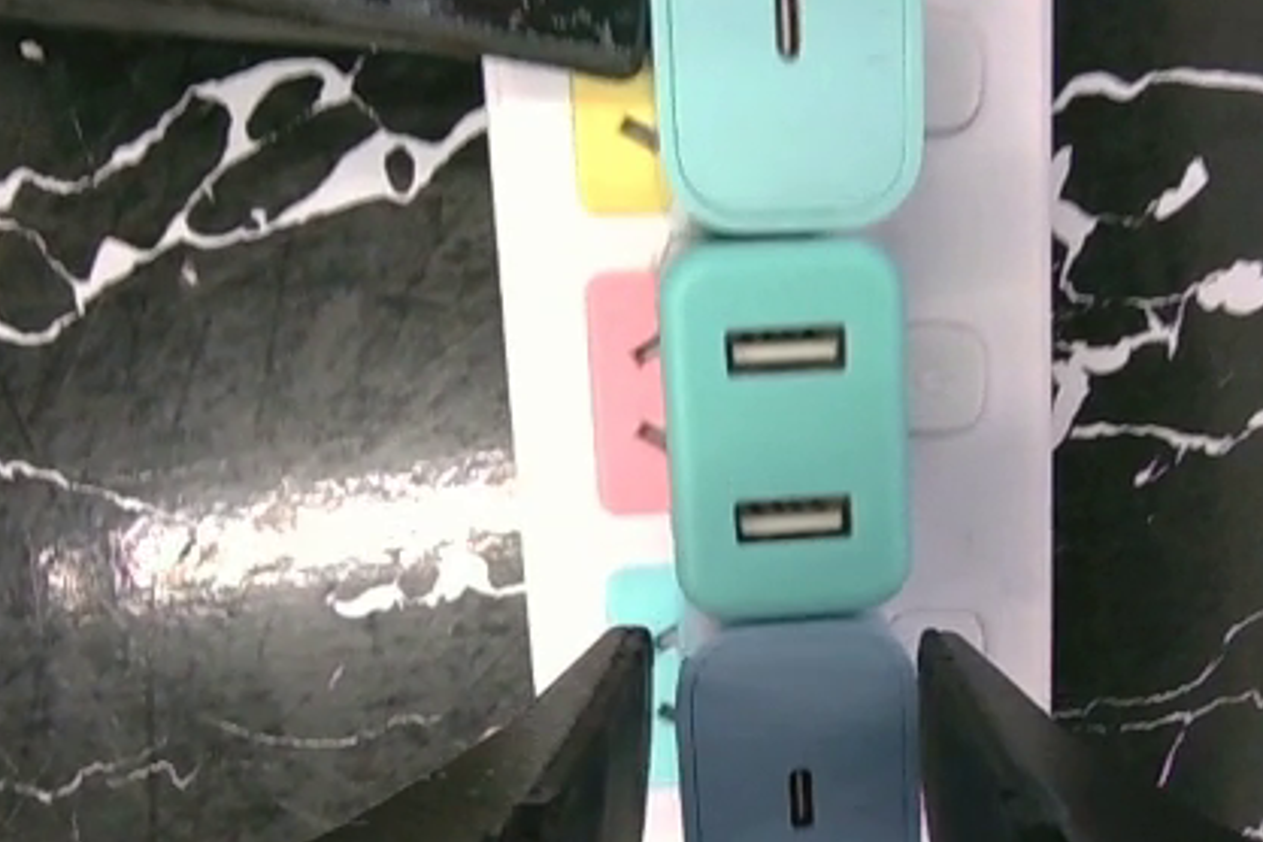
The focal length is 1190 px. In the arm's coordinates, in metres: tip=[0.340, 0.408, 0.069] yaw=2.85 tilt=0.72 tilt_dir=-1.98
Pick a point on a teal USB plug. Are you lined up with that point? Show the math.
Teal USB plug: pixel (776, 325)
Spot straight below the gripper: (779, 657)
Error right in the image ~ -0.002 m
Error up in the image ~ 0.041 m
Image right, in the arm's axes = (cos(yaw), sin(yaw)) = (cos(2.85), sin(2.85)) = (-0.958, 0.287)
Image up, in the arm's axes = (-sin(yaw), cos(yaw)) = (-0.287, -0.958)
Move = error right * image right + error up * image up = -0.002 * (-0.958, 0.287) + 0.041 * (-0.287, -0.958) = (-0.010, -0.040) m
Goal = tip + move = (0.340, 0.408) + (-0.010, -0.040) = (0.330, 0.368) m
Length of the move = sqrt((-0.010)**2 + (-0.040)**2) = 0.041 m
Lined up (within 0.02 m)? 0.041 >= 0.02, so no
